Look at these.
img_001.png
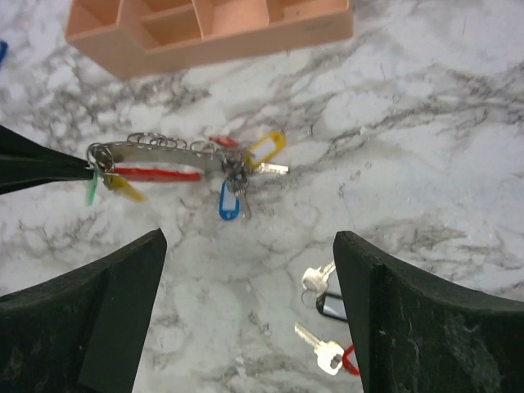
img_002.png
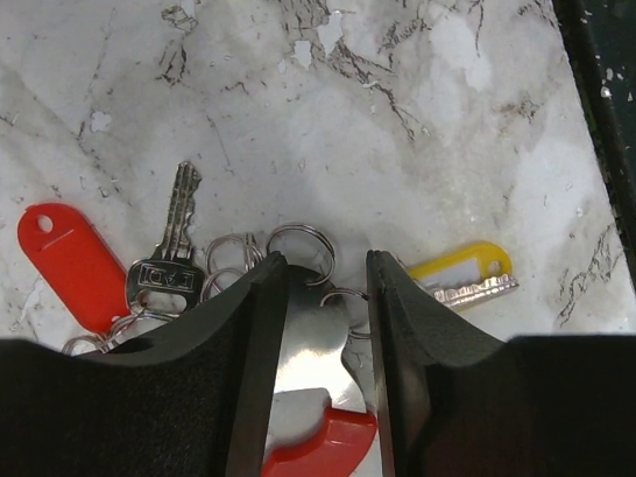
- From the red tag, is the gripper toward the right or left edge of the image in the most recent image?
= right
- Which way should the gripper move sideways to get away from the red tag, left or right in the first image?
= left
